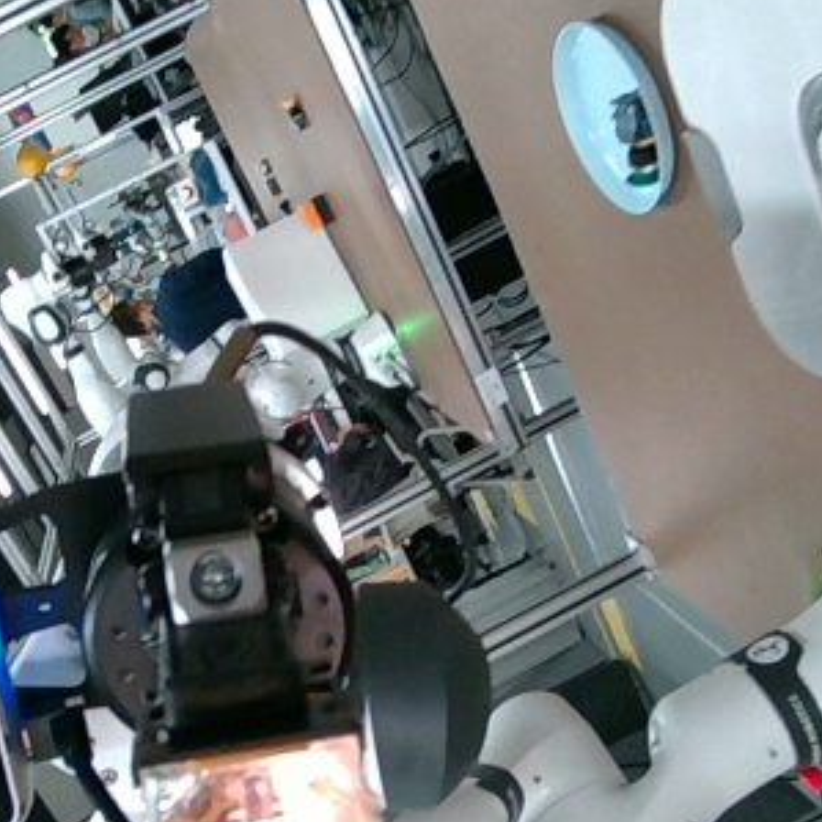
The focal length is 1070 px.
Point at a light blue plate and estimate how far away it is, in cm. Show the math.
Location: (597, 67)
Edges: (569, 25), (658, 202)
Size in pixels = sqrt((658 - 569)**2 + (202 - 25)**2) = 198 px
Actual size ~ 18.0 cm
Depth = focal length * actual size / size in pixels = 1070 * 18.0 / 198 = 97.3 cm
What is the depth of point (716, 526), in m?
1.309
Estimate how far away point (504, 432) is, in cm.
236.9
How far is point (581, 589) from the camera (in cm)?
169.3
